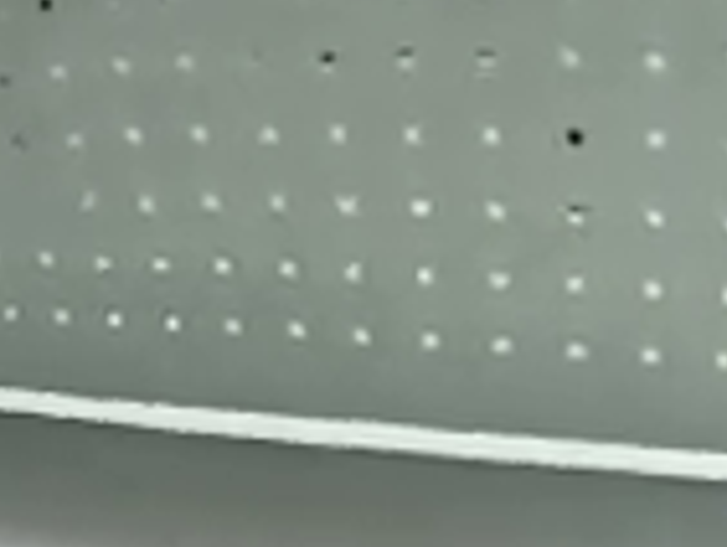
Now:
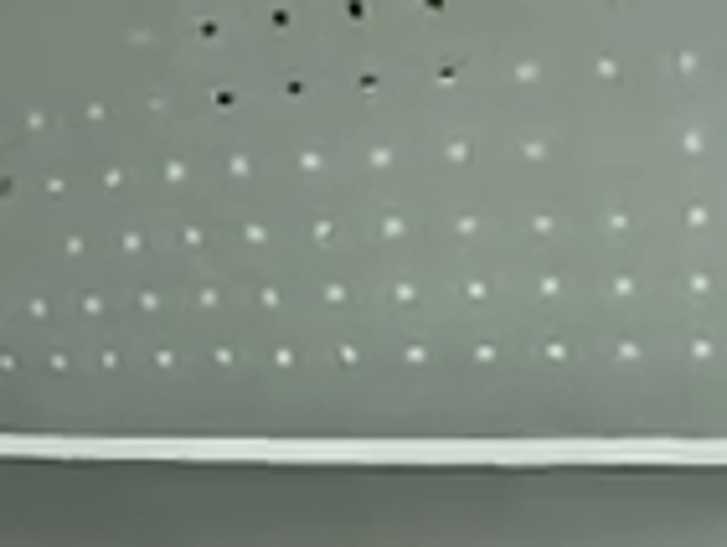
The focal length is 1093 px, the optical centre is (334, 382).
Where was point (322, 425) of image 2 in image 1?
[373, 408]
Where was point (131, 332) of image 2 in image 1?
[189, 297]
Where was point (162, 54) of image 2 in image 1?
[233, 10]
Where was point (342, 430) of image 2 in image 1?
[394, 415]
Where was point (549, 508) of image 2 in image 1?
[603, 512]
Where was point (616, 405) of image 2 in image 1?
[679, 410]
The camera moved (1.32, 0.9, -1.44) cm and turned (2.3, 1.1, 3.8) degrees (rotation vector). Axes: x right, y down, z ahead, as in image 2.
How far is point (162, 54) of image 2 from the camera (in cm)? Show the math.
Same point in image 1: (233, 10)
Lens distortion: too large to triangulate
Depth by eye: about 36.0 cm
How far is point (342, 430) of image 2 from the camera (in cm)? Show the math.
Same point in image 1: (394, 415)
Lens distortion: small
Without the rotation = (394, 415) rotated by (-2.3, -1.1, -3.8) degrees = (377, 456)
Disparity in x = 377 - 342 = 35 px
Pixels from centre = 377 - 334 = 43 px
Depth = (focal length * move right - pixels from centre * move ahead) / disparity = (1093 * 1.32 - 43 * (-1.44)) / 35 = (1442.76 - (-61.92)) / 35 = 1504.68 / 35 = 43.0 cm
